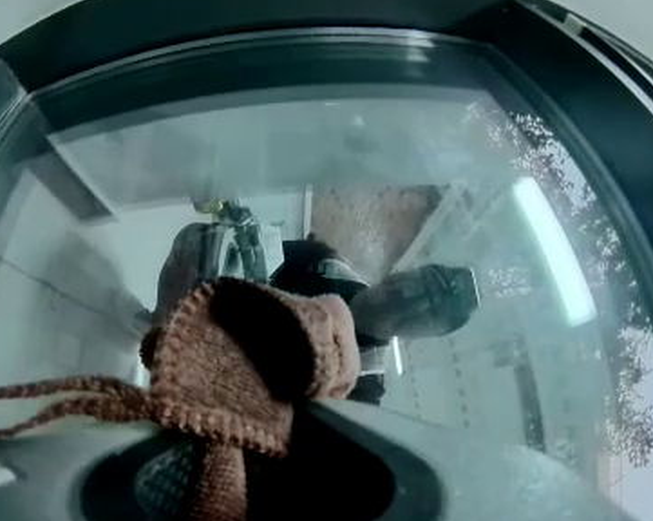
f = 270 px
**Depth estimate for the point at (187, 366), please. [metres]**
0.082 metres

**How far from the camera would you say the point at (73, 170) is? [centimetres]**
41.3 centimetres

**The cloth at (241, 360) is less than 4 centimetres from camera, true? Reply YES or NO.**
NO

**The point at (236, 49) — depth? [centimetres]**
30.1 centimetres

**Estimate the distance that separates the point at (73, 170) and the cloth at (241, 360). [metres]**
0.639 metres

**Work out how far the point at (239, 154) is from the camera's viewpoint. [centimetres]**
49.5 centimetres

